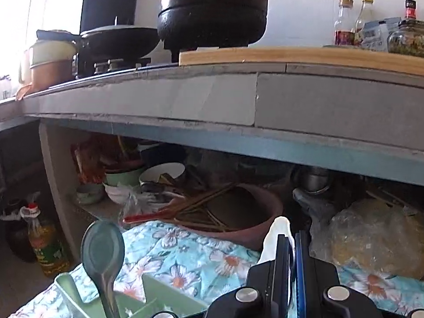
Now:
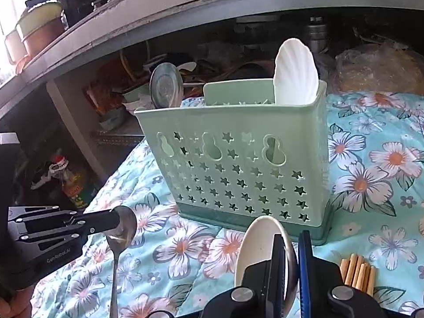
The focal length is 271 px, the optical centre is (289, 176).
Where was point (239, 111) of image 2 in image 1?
out of view
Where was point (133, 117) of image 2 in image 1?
[110, 201]
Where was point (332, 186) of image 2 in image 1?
out of view
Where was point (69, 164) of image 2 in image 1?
[40, 215]
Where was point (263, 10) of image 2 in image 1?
[255, 154]
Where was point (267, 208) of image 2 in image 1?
out of view
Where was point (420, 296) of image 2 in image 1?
out of view
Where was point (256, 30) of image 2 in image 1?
hidden
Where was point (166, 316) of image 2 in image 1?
on the gripper
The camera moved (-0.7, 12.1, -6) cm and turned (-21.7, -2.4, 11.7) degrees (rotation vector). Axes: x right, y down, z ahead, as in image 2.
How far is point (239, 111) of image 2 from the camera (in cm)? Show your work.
Match in image 1: out of view, so can't triangulate
Estimated depth ≈ 19.4 cm
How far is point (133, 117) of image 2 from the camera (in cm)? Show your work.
Match in image 1: (110, 201)
Lens distortion: too large to triangulate
Estimated depth ≈ 87.2 cm
